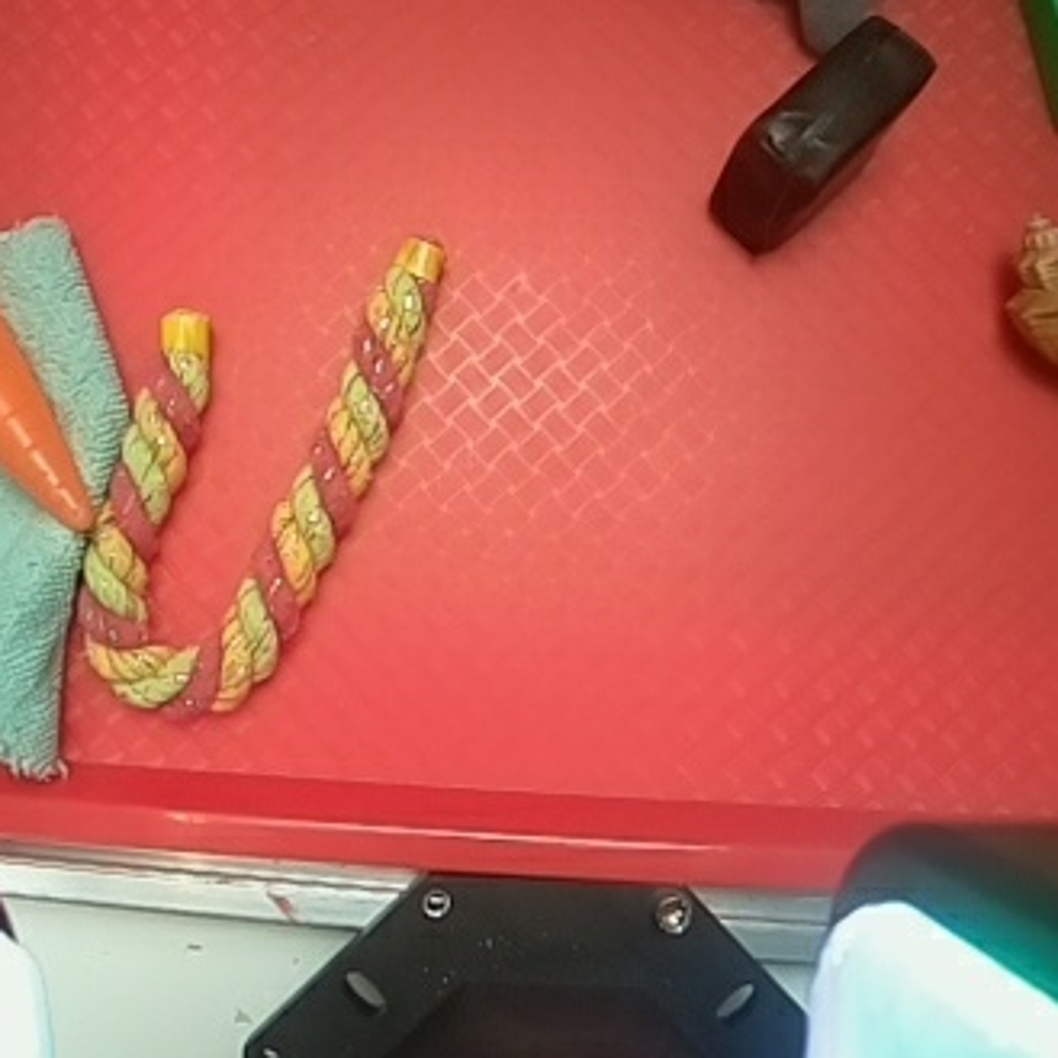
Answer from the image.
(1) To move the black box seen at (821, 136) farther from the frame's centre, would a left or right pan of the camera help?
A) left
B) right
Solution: A
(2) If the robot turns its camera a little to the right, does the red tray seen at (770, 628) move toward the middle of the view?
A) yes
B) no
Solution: A
